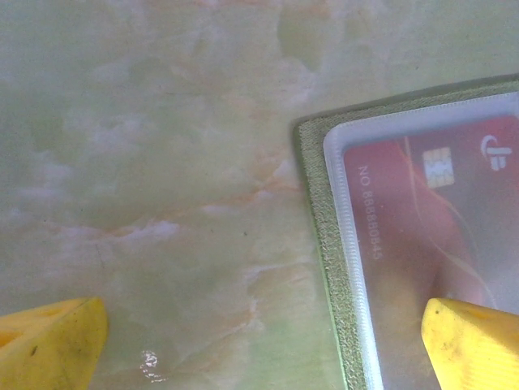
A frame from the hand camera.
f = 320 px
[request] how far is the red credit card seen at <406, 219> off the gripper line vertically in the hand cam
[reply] Up 17 mm.
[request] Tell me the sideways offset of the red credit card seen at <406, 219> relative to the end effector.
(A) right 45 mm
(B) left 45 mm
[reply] (A)
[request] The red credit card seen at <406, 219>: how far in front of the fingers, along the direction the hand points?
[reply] 16 mm.
